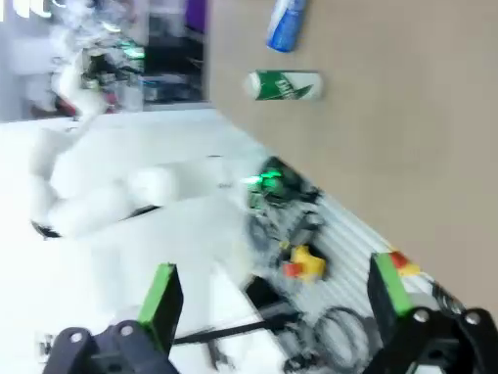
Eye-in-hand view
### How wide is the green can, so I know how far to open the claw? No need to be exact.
5 cm

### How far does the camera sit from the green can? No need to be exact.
58 cm

